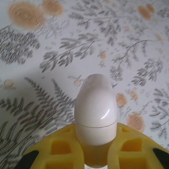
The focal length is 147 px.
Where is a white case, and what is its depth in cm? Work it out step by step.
Pixel: (95, 109)
Opposite edges: (74, 110), (117, 110)
Span in pixels = 117 - 74 = 43 px
True span: about 2.1 cm
Depth = focal length * true span / span in pixels = 147 * 2.1 / 43 = 7.2 cm
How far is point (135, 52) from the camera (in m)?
0.26
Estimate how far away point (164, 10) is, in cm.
39.3
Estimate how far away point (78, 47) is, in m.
0.20
